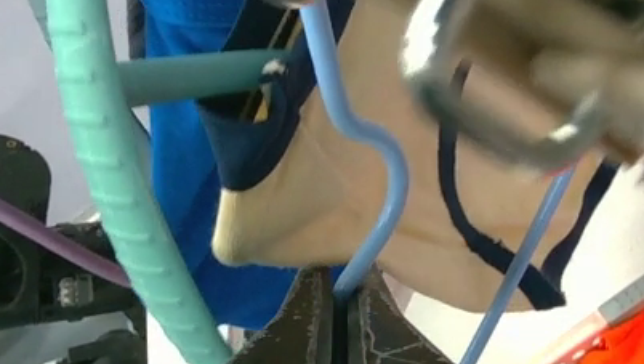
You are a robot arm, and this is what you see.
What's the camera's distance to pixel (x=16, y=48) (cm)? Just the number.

64.8

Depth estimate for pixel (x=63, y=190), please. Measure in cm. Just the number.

81.7

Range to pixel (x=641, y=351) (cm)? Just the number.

38.3

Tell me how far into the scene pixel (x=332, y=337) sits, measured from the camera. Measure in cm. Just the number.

10.3

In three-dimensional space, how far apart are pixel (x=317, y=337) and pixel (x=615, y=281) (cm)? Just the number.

42.3

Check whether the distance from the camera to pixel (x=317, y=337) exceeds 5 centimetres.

Yes

